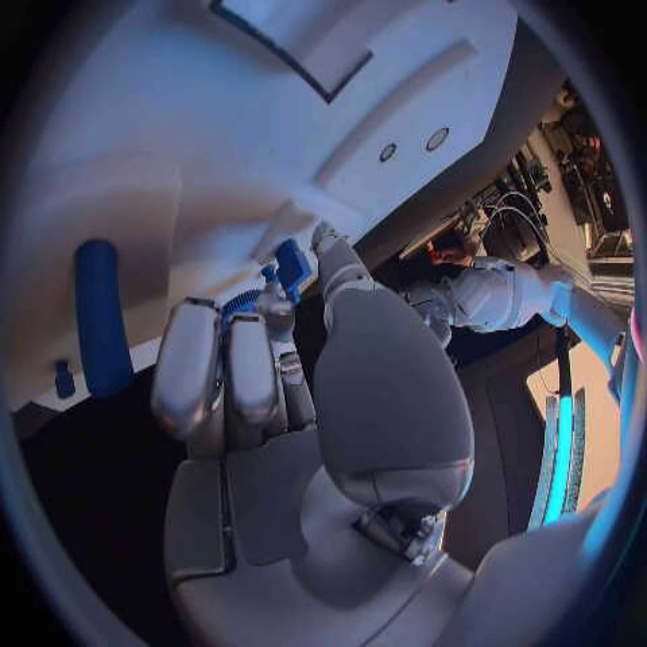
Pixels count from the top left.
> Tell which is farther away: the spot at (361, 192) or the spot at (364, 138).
The spot at (361, 192)
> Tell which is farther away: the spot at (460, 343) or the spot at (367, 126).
The spot at (460, 343)
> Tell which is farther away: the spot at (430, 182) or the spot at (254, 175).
The spot at (430, 182)
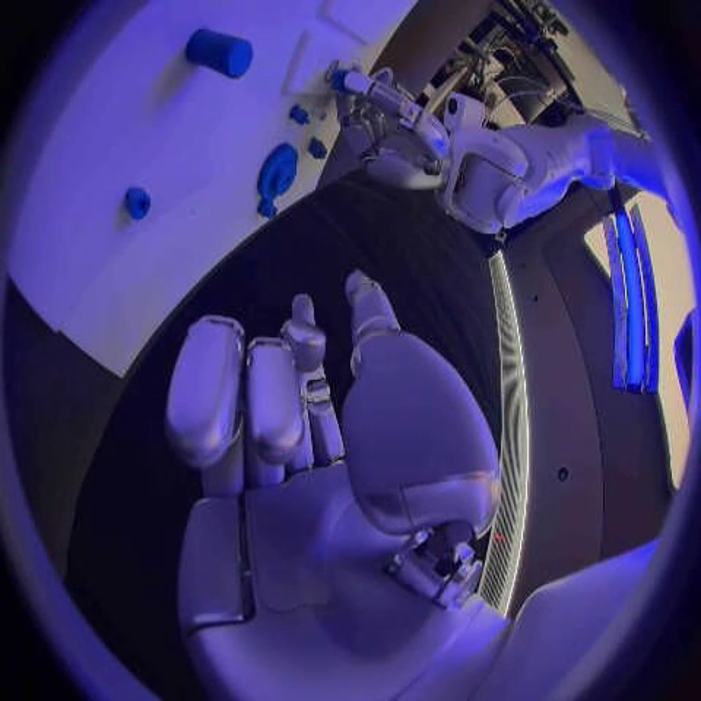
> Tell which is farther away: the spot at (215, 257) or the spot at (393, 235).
The spot at (393, 235)
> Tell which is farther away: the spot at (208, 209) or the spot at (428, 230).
The spot at (428, 230)
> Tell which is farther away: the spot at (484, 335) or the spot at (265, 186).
The spot at (484, 335)
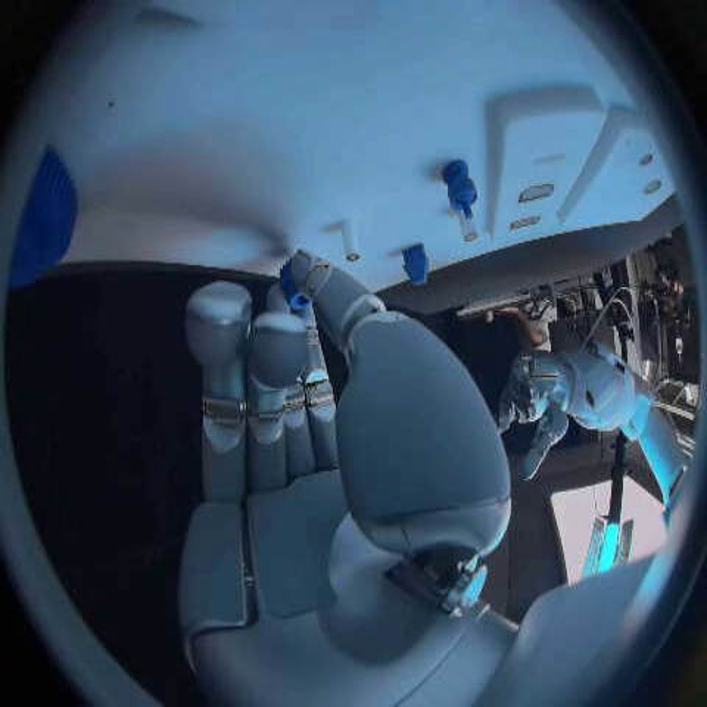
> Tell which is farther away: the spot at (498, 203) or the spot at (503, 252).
The spot at (503, 252)
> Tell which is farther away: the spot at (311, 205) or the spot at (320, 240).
The spot at (320, 240)
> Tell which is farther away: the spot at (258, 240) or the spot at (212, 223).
The spot at (258, 240)
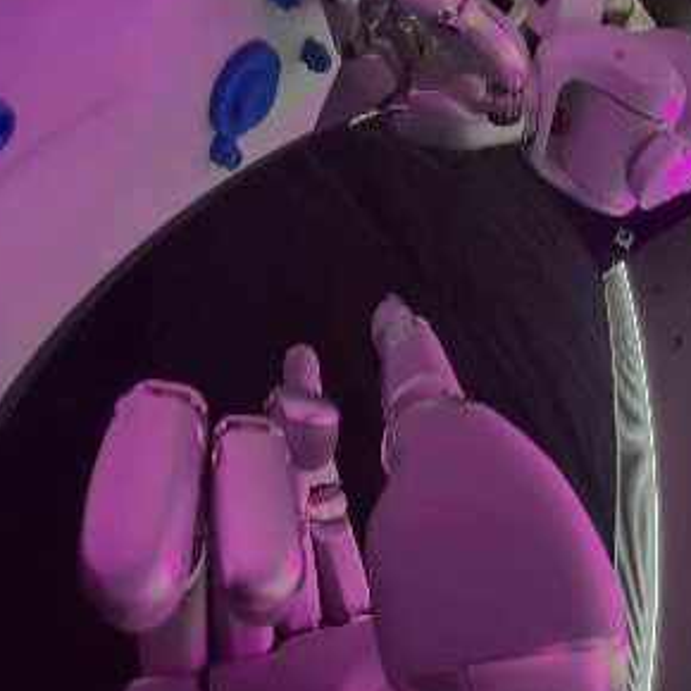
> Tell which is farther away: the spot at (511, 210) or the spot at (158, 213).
The spot at (511, 210)
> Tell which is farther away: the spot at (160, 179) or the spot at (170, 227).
The spot at (170, 227)
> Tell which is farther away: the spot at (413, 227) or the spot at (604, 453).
The spot at (604, 453)
